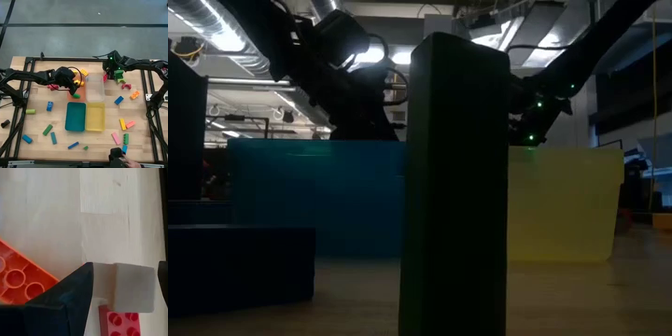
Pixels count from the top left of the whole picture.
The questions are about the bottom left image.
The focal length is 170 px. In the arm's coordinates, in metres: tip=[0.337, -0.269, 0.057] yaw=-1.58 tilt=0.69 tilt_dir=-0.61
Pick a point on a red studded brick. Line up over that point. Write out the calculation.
Red studded brick: at (118, 321)
Going straight down, the gripper lands at: (124, 272)
Error right in the image ≈ 0.017 m (measured in the arm's xy plane; from this camera angle, the point appears left of the landing spot)
Error up in the image ≈ -0.040 m
Image right, in the arm's axes = (cos(yaw), sin(yaw)) = (cos(-1.58), sin(-1.58)) = (-0.009, -1.000)
Image up, in the arm's axes = (-sin(yaw), cos(yaw)) = (1.000, -0.009)
Move = error right · image right + error up · image up = 0.017 · (-0.009, -1.000) + (-0.040) · (1.000, -0.009) = (-0.040, -0.017) m
Target = tip + move = (0.337, -0.269) + (-0.040, -0.017) = (0.297, -0.286) m
Distance to move = √((-0.040)² + (-0.017)²) = 0.043 m
Lined up before the move (within 0.02 m)? 0.043 ≥ 0.02, so no
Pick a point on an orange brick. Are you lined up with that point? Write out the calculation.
Orange brick: at (3, 271)
Going straight down, the gripper lands at: (124, 272)
Error right in the image ≈ -0.070 m
Error up in the image ≈ 0.000 m
Image right, in the arm's axes = (cos(yaw), sin(yaw)) = (cos(-1.58), sin(-1.58)) = (-0.009, -1.000)
Image up, in the arm's axes = (-sin(yaw), cos(yaw)) = (1.000, -0.009)
Move = error right · image right + error up · image up = -0.070 · (-0.009, -1.000) + 0.000 · (1.000, -0.009) = (0.001, 0.070) m
Target = tip + move = (0.337, -0.269) + (0.001, 0.070) = (0.338, -0.199) m
Distance to move = √(0.001² + 0.070²) = 0.070 m
Lined up (within 0.02 m)? 0.070 ≥ 0.02, so no
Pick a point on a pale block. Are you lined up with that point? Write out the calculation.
Pale block: at (134, 287)
Going straight down, the gripper lands at: (124, 272)
Error right in the image ≈ 0.007 m
Error up in the image ≈ -0.009 m
Image right, in the arm's axes = (cos(yaw), sin(yaw)) = (cos(-1.58), sin(-1.58)) = (-0.009, -1.000)
Image up, in the arm's axes = (-sin(yaw), cos(yaw)) = (1.000, -0.009)
Move = error right · image right + error up · image up = 0.007 · (-0.009, -1.000) + (-0.009) · (1.000, -0.009) = (-0.009, -0.007) m
Target = tip + move = (0.337, -0.269) + (-0.009, -0.007) = (0.328, -0.276) m
Distance to move = √((-0.009)² + (-0.007)²) = 0.011 m
Lined up (within 0.02 m)? 0.011 < 0.02, so yes
